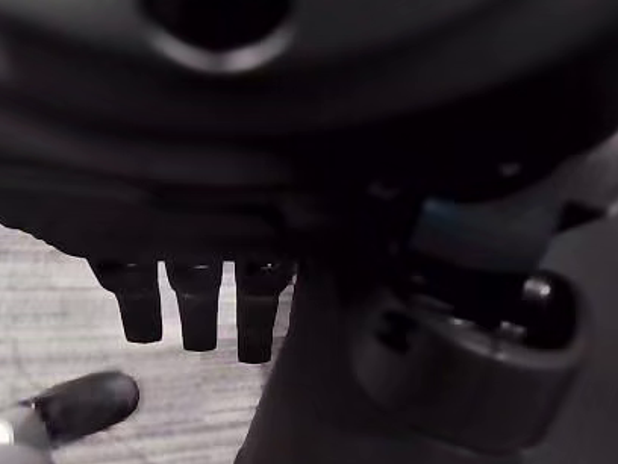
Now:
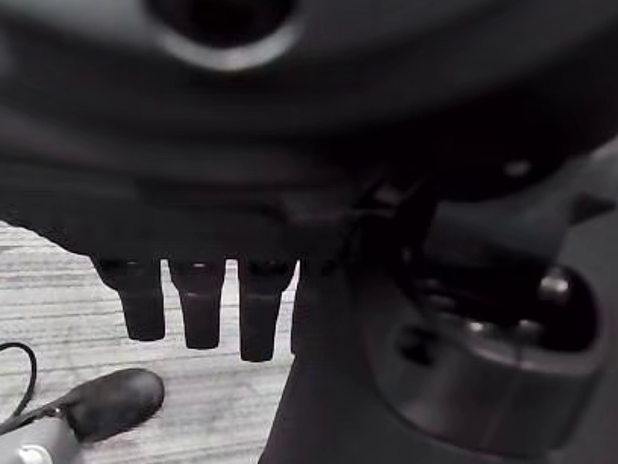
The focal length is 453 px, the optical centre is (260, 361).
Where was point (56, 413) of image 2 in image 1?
on the gripper
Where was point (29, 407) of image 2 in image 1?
moved
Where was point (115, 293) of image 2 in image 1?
moved
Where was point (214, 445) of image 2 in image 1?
moved
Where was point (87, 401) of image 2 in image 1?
on the gripper
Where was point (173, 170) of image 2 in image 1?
on the gripper
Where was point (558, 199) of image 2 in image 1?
on the gripper
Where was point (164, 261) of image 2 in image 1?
on the gripper
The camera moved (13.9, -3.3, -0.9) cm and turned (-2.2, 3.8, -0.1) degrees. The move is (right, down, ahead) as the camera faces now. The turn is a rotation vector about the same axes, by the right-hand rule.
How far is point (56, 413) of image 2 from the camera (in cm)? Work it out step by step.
Same point in image 1: it moves with the camera, so can't triangulate
Depth by eye ≈ 6.0 cm
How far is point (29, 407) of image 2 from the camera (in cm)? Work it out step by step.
Same point in image 1: it moved, so can't triangulate
Depth by eye ≈ 5.8 cm
